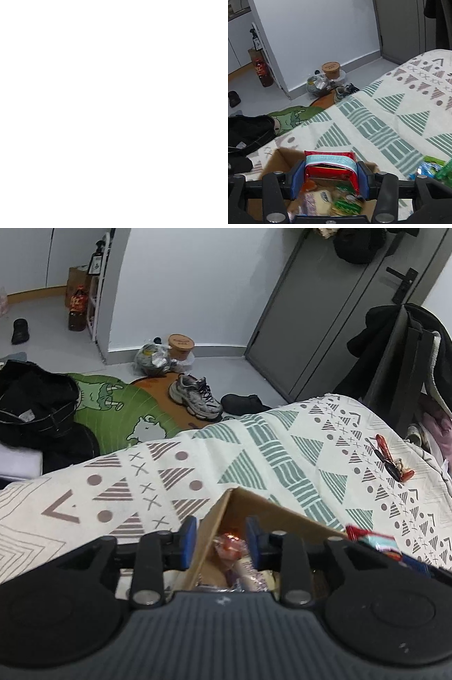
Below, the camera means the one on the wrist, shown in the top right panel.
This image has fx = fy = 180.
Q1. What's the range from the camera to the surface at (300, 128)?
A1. Close to 16.5 inches.

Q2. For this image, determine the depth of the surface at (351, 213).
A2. Depth: 8.3 inches.

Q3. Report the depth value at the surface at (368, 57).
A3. Somewhere near 63.2 inches.

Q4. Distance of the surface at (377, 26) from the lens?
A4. 59.4 inches, roughly.

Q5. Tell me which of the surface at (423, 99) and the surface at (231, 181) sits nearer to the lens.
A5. Closer: the surface at (231, 181)

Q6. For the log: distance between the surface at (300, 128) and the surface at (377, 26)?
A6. About 55.8 inches, straight-line.

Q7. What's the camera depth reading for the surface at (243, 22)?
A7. The depth is 75.5 inches.

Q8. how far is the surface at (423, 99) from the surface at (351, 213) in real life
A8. That's roughly 12.0 inches.

